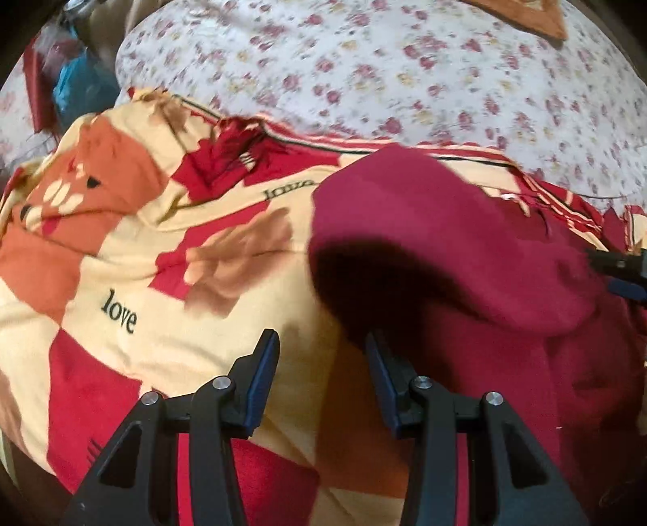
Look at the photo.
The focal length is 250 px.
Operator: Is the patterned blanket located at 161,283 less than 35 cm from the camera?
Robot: yes
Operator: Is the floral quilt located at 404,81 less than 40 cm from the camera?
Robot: yes
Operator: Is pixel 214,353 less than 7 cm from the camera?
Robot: no
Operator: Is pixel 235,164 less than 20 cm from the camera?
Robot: no
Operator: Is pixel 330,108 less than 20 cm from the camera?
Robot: no
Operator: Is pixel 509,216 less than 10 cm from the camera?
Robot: no
